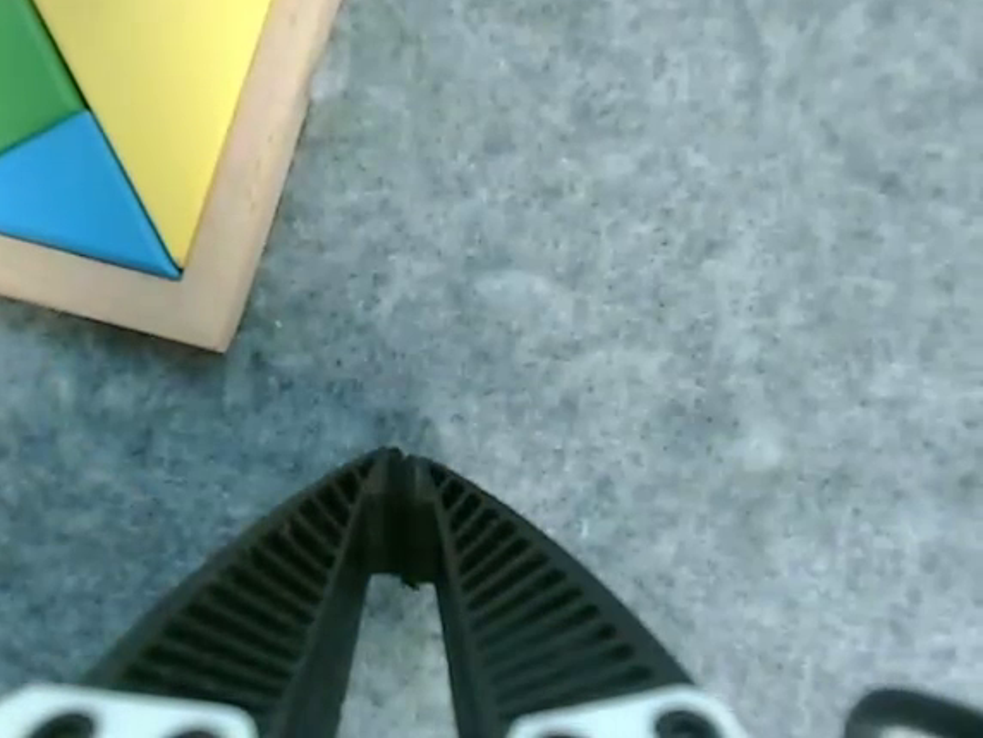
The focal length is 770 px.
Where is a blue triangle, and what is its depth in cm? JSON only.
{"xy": [57, 191], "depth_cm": 12.8}
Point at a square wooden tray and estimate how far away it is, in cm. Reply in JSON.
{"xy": [198, 308], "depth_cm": 12.8}
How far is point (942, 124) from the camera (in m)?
0.142
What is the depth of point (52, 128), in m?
0.129
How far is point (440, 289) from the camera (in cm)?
13.5
